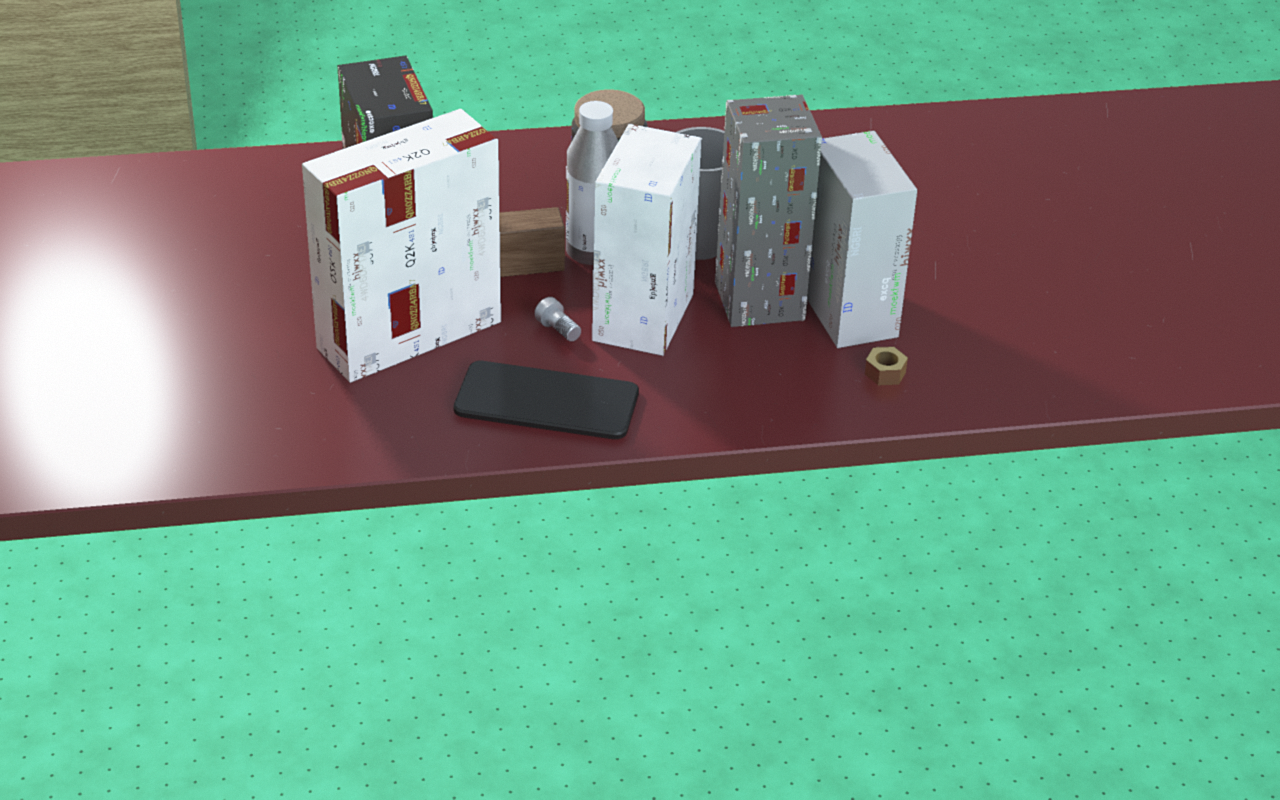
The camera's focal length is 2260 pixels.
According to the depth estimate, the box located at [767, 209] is 1.96 m from the camera.
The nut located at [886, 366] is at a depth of 1.98 m.
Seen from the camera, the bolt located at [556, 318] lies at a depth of 2.01 m.
